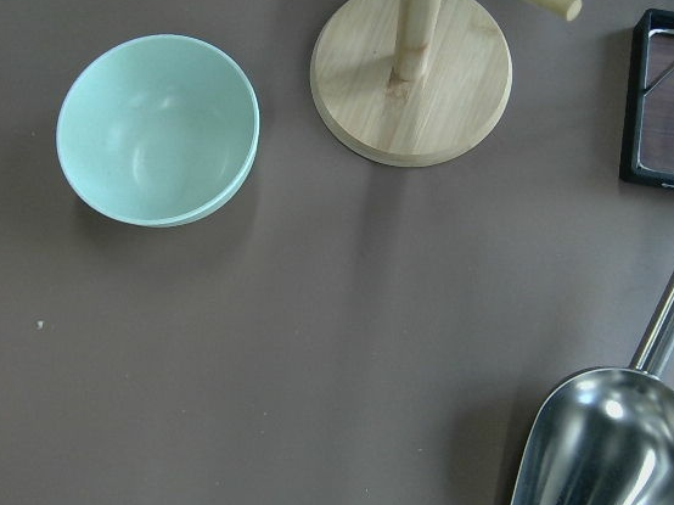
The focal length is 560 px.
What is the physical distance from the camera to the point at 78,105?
37.7 centimetres

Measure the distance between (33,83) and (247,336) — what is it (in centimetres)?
26.6

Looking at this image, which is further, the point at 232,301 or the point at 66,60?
the point at 66,60

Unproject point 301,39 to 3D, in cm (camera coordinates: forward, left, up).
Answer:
(44.2, 2.8, 16.6)

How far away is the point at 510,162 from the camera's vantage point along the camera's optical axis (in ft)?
1.358

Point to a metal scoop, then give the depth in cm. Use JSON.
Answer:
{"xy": [608, 464], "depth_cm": 34.1}

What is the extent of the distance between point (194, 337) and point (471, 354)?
0.191 metres

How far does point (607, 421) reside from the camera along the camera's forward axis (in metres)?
0.347

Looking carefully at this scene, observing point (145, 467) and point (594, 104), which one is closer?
point (145, 467)

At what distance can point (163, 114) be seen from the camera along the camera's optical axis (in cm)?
41.5

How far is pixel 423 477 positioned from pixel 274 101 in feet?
0.948

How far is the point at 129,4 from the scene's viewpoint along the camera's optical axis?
0.454 m

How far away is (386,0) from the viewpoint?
433 mm

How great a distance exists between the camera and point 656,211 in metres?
0.402

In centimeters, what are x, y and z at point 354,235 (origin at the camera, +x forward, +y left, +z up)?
(40.4, -1.3, 1.2)

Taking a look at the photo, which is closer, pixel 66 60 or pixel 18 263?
pixel 18 263

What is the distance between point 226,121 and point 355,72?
0.337 ft

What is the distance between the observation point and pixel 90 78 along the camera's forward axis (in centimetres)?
37.9
